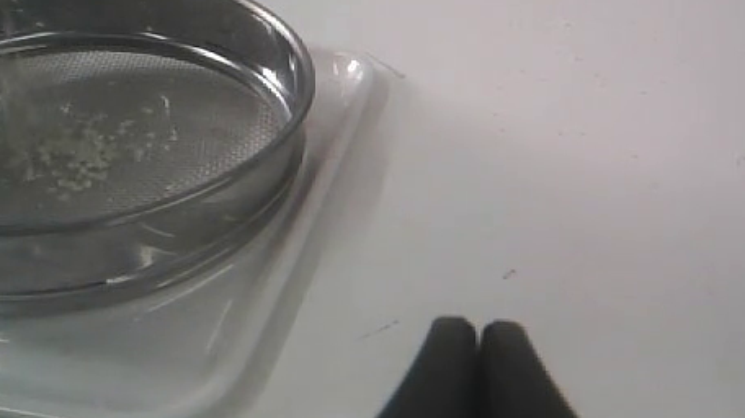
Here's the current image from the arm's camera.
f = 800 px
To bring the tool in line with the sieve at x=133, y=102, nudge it left.
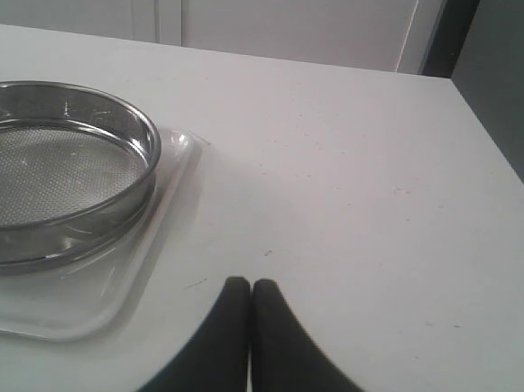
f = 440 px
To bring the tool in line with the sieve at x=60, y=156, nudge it left.
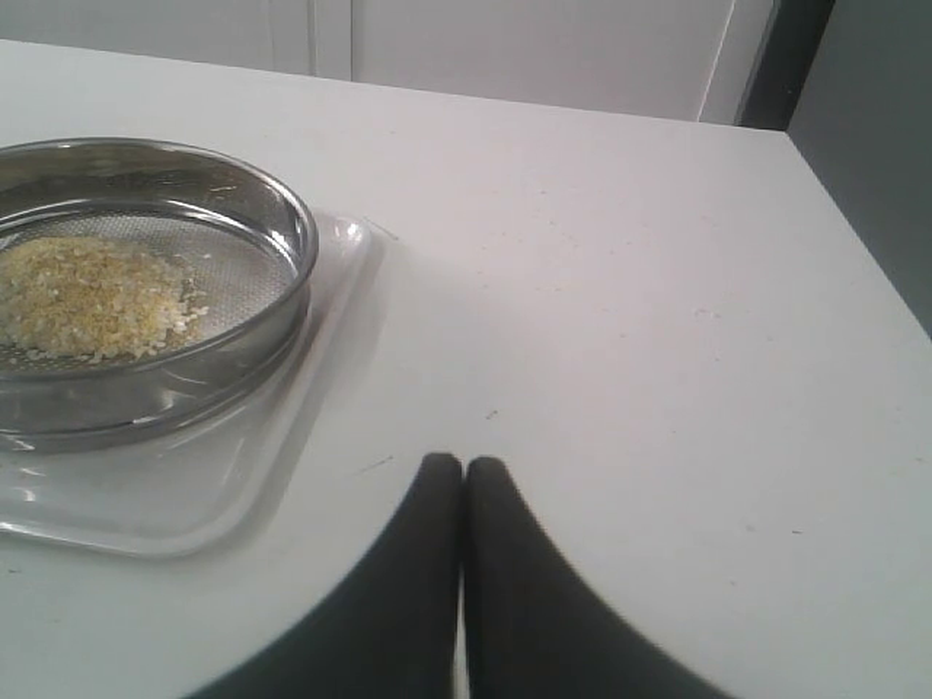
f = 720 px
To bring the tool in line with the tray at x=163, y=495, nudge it left.
